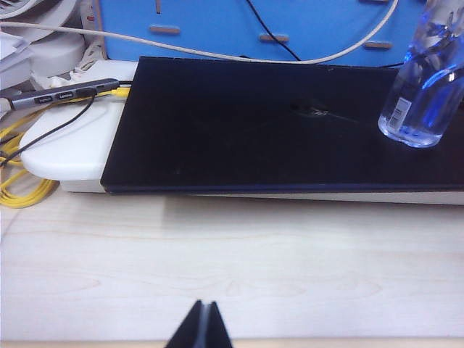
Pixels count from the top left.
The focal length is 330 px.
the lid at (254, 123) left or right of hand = right
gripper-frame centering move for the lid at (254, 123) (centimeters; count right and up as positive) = (+2.2, -2.6)
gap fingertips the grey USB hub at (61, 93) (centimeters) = 32.5
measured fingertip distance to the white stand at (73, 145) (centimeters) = 25.3
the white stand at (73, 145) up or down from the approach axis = down
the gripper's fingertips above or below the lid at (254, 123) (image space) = below
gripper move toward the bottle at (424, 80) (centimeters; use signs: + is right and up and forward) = (+15.8, +1.6, +20.9)
